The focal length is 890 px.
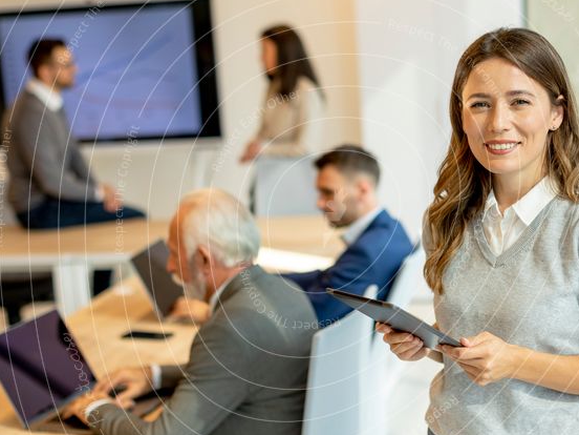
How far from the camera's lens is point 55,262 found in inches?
129

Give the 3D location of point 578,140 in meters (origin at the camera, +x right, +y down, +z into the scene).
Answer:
(0.40, -0.11, 1.23)

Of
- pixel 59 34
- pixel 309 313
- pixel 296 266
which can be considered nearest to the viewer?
pixel 309 313

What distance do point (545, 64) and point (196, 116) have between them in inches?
183

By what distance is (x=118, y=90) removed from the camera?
5735 millimetres

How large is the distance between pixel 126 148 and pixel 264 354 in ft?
13.0

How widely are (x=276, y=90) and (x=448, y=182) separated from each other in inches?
137

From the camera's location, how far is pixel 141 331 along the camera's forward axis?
244 centimetres

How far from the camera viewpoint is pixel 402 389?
3340mm

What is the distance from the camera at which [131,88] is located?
578 cm

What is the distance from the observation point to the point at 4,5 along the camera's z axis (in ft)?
18.7

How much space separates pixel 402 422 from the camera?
3.00 metres

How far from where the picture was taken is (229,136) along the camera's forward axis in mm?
5860

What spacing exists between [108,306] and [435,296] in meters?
1.65

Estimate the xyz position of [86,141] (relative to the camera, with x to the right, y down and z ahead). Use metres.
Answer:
(-1.27, -0.47, 5.64)

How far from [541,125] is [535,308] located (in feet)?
0.81

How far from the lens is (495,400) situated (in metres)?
1.22

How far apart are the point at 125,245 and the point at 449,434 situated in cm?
228

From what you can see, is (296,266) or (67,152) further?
(67,152)

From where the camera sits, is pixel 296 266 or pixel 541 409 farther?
pixel 296 266

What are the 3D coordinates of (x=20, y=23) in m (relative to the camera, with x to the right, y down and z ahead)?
(-1.62, -1.16, 5.47)

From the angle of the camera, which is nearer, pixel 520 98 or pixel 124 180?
pixel 520 98

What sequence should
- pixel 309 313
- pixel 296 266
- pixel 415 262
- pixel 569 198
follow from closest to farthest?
pixel 569 198 < pixel 309 313 < pixel 415 262 < pixel 296 266
